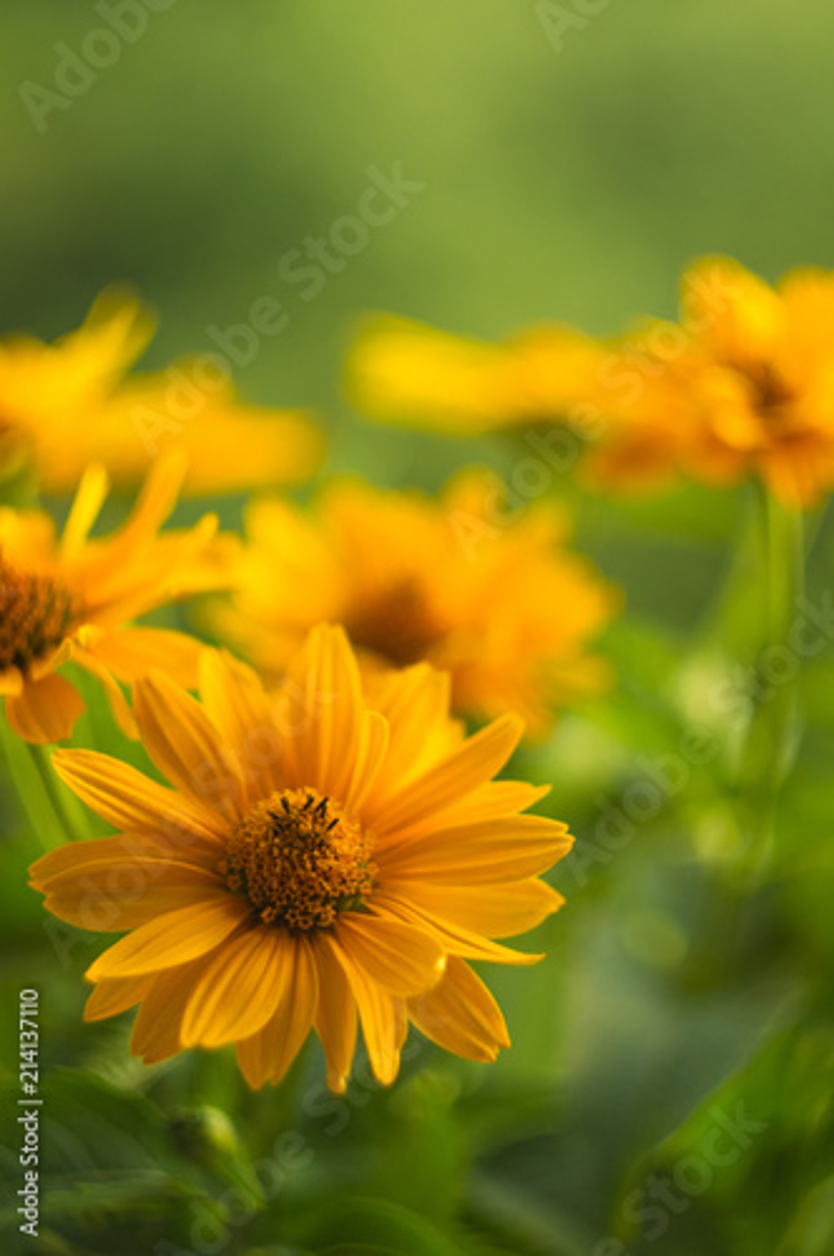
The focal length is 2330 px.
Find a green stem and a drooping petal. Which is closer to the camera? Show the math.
Green stem: pixel (772, 682), depth: about 36.9 cm
Drooping petal: pixel (478, 852), depth: about 27.2 cm
Compare the depths: 27.2 < 36.9
Closer to the camera: drooping petal
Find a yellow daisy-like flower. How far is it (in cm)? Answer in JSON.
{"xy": [305, 867], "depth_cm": 27.5}
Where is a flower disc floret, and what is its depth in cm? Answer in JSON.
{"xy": [300, 860], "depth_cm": 27.5}
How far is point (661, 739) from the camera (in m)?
0.409
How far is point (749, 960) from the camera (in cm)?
38.8
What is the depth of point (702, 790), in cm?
41.7
